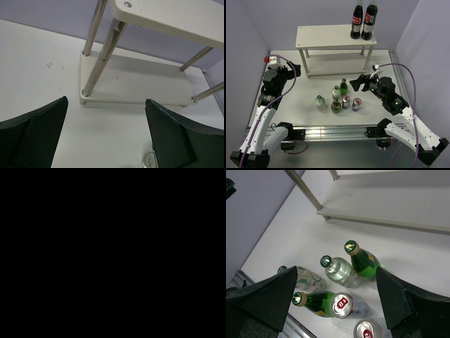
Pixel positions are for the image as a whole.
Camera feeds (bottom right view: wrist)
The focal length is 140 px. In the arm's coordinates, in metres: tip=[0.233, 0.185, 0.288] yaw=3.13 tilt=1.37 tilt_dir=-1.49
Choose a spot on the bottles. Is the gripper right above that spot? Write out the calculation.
Bottles: pixel (339, 271)
Going straight down, the gripper lands at: (383, 302)
Error right in the picture ≈ -0.072 m
Error up in the picture ≈ 0.059 m
Picture right, in the arm's axes = (cos(yaw), sin(yaw)) = (cos(3.13), sin(3.13)) = (-1.000, 0.012)
Picture up, in the arm's axes = (-sin(yaw), cos(yaw)) = (-0.012, -1.000)
Move = error right * picture right + error up * picture up = -0.072 * (-1.000, 0.012) + 0.059 * (-0.012, -1.000) = (0.071, -0.060) m
New position = tip + move = (0.233, 0.185) + (0.071, -0.060) = (0.304, 0.125) m
Length of the move = sqrt(0.071^2 + (-0.060)^2) = 0.093 m
Lined up (within 0.02 m)? 0.093 >= 0.02, so no
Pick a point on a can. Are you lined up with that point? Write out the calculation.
Can: pixel (345, 305)
Going straight down, the gripper lands at: (383, 302)
Error right in the picture ≈ -0.057 m
Error up in the picture ≈ -0.018 m
Picture right, in the arm's axes = (cos(yaw), sin(yaw)) = (cos(3.13), sin(3.13)) = (-1.000, 0.012)
Picture up, in the arm's axes = (-sin(yaw), cos(yaw)) = (-0.012, -1.000)
Move = error right * picture right + error up * picture up = -0.057 * (-1.000, 0.012) + (-0.018) * (-0.012, -1.000) = (0.057, 0.017) m
New position = tip + move = (0.233, 0.185) + (0.057, 0.017) = (0.290, 0.202) m
Length of the move = sqrt(0.057^2 + 0.017^2) = 0.059 m
Lined up (within 0.02 m)? 0.059 >= 0.02, so no
